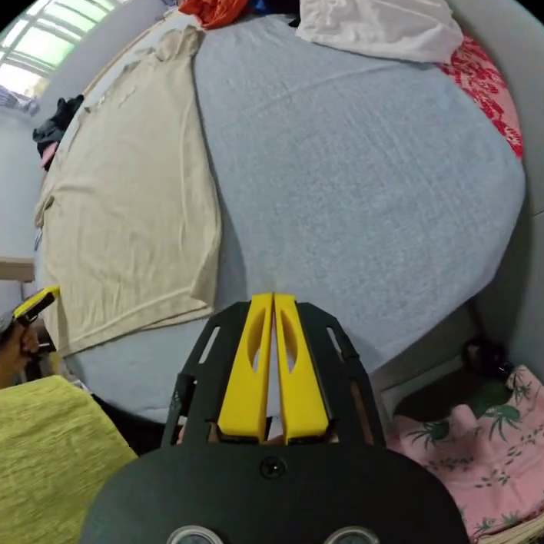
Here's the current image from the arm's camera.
| which nearer the surface at x=261, y=180 vs the surface at x=349, y=301 | The surface at x=349, y=301 |
| the surface at x=273, y=124 depth from viewpoint | 25.2 centimeters |
| direct distance the surface at x=140, y=296–the surface at x=273, y=124 | 30.2 centimeters |
| 3D dist the surface at x=261, y=180 to the surface at x=160, y=267 | 17.4 centimeters |
| Distance (the surface at x=180, y=285, the surface at x=349, y=301) | 20.3 centimeters |
